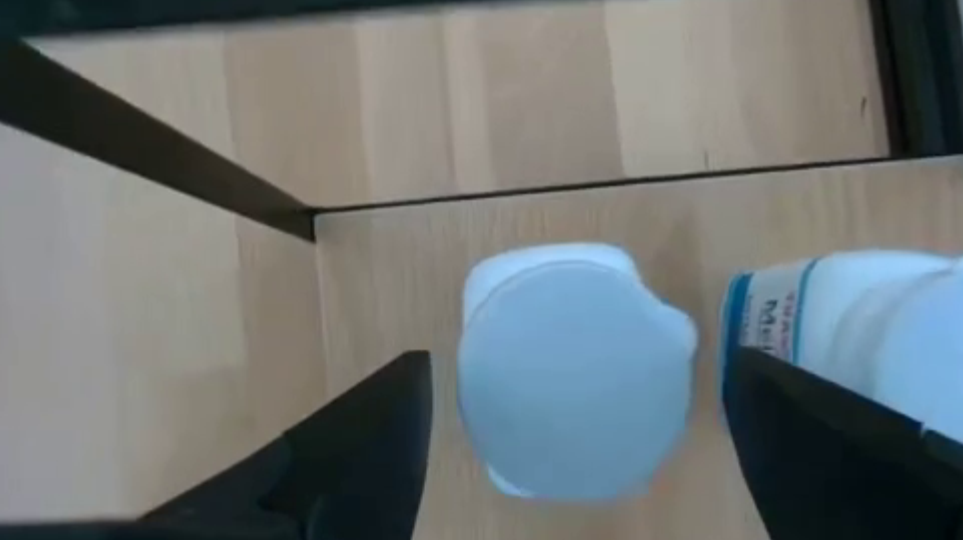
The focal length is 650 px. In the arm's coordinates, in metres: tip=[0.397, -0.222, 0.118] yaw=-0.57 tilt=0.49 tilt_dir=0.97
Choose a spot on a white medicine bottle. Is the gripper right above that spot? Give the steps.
White medicine bottle: at (571, 369)
Spot straight below the gripper: (579, 383)
Offset right in the image ≈ -0.002 m
Offset up in the image ≈ 0.003 m
Image right, in the arm's axes = (cos(yaw), sin(yaw)) = (cos(-0.57), sin(-0.57)) = (0.842, -0.540)
Image up, in the arm's axes = (-sin(yaw), cos(yaw)) = (0.540, 0.842)
Move = offset right × image right + offset up × image up = -0.002 × (0.842, -0.540) + 0.003 × (0.540, 0.842) = (0.000, 0.004) m
New position = tip + move = (0.397, -0.222) + (0.000, 0.004) = (0.397, -0.218) m
Length of the move = √(0.000² + 0.004²) = 0.004 m
Lined up (within 0.02 m)? 0.004 < 0.02, so yes
